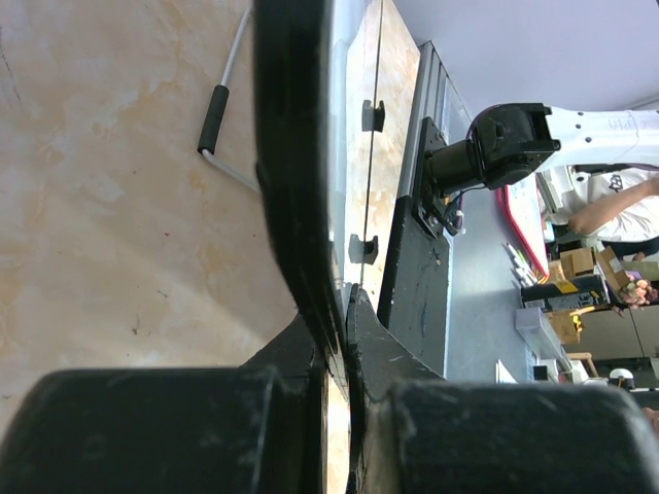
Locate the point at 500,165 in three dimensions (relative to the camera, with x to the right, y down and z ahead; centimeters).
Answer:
(19.2, -9.6, 46.4)

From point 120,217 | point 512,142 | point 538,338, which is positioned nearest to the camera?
point 120,217

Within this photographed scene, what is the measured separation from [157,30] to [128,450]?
0.27 m

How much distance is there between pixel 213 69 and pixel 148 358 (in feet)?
0.63

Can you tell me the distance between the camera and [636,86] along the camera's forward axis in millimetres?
720

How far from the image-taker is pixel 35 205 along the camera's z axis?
17.0 cm

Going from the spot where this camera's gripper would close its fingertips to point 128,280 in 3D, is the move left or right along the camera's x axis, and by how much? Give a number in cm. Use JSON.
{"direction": "left", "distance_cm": 10.2}

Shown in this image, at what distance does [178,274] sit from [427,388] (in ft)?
0.68

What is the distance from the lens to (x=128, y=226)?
0.658 feet

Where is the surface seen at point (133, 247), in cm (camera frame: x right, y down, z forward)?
(-10.1, 0.0, 20.1)

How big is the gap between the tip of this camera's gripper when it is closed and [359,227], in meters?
0.24

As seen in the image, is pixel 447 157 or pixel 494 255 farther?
pixel 494 255

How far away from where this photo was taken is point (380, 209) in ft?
1.41

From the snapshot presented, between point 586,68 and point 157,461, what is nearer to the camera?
point 157,461

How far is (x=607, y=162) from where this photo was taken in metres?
0.49

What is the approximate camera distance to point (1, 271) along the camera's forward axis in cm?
15.6

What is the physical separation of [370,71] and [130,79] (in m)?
0.33

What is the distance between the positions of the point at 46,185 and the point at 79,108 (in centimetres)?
4.5

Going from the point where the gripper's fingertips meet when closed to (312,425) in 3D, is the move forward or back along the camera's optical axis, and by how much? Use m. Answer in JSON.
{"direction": "back", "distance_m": 0.095}

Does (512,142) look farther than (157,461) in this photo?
Yes

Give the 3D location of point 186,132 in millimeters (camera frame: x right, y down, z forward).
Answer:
(-89, -70, 242)

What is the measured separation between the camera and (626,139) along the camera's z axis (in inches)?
18.39

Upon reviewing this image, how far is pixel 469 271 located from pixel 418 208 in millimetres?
169

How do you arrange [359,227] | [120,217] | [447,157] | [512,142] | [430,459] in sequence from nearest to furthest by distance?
[430,459]
[120,217]
[359,227]
[512,142]
[447,157]

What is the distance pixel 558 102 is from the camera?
0.77m

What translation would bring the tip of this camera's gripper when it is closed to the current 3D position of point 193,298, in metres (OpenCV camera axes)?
(-0.079, 0.009, 0.073)

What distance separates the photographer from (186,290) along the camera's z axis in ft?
0.72
